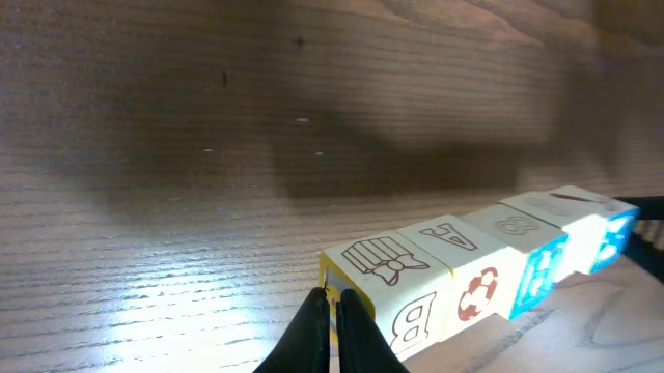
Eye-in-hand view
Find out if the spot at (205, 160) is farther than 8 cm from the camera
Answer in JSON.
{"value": true}
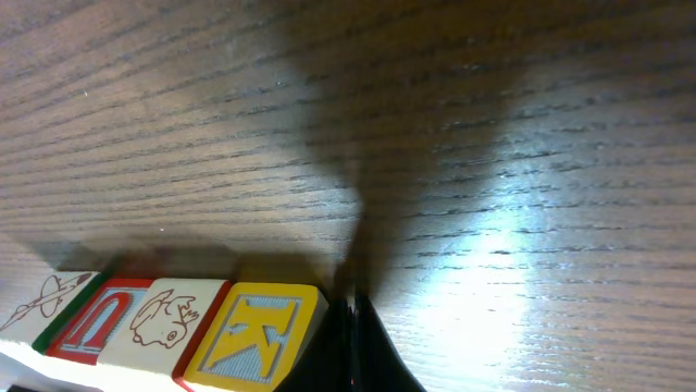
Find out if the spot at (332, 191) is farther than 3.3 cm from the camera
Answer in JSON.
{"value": true}
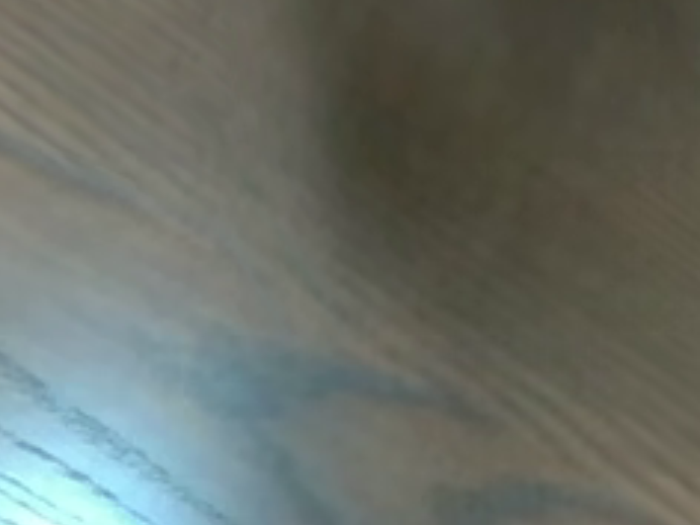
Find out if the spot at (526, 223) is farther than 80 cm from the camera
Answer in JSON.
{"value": false}
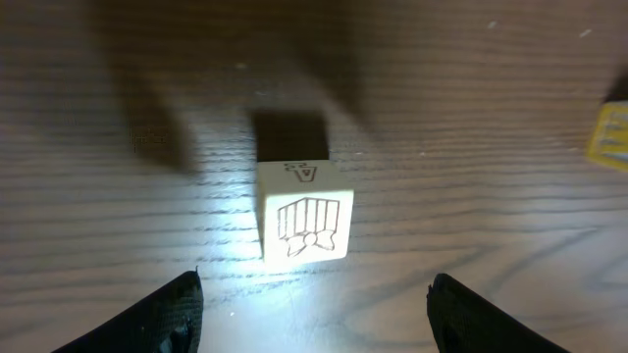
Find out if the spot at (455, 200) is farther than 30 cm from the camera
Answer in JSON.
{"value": false}
